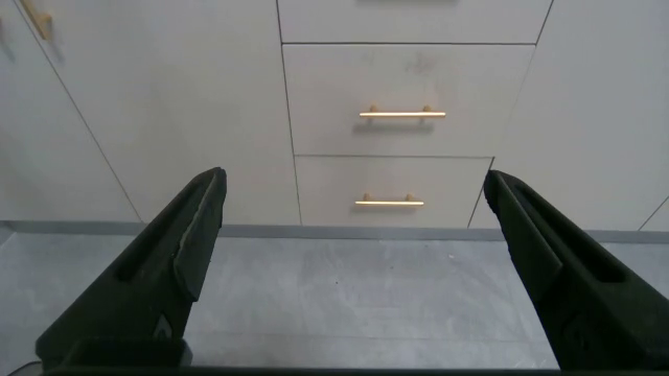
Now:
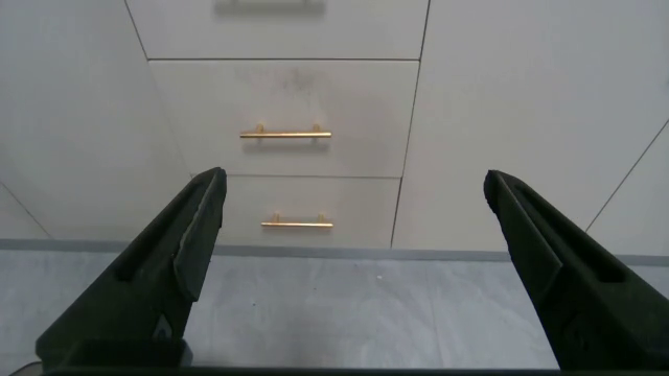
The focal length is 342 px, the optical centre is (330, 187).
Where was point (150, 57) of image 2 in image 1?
[284, 42]
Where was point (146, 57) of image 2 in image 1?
[281, 42]
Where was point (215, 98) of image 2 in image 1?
[339, 80]
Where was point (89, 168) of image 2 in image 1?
[196, 150]
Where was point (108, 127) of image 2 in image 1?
[226, 110]
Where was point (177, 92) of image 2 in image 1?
[303, 75]
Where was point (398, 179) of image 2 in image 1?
[491, 158]
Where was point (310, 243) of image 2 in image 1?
[392, 224]
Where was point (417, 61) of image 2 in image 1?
[534, 45]
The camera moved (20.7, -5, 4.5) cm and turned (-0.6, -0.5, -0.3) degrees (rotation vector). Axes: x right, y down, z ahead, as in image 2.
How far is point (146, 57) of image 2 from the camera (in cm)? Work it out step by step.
In image 1: (281, 42)
Lens distortion: small
Corrected for the turn = (281, 42) rotated by (0.6, 0.5, 0.3) degrees = (285, 38)
Parallax in x = 285 - 146 = 139 px
Pixels from centre = 285 - 330 = -45 px
Depth = (focal length * move right - pixels from centre * move ahead) / parallax = (342 * 20.7 - (-45) * 4.5) / 139 = (7079.4 - (-202.5)) / 139 = 7281.9 / 139 = 52.4 cm
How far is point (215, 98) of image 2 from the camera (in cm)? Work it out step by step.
In image 1: (339, 80)
Lens distortion: small
Corrected for the turn = (339, 80) rotated by (0.6, 0.5, 0.3) degrees = (343, 76)
Parallax in x = 343 - 215 = 128 px
Pixels from centre = 343 - 330 = 13 px
Depth = (focal length * move right - pixels from centre * move ahead) / parallax = (342 * 20.7 - 13 * 4.5) / 128 = (7079.4 - 58.5) / 128 = 7020.9 / 128 = 54.9 cm
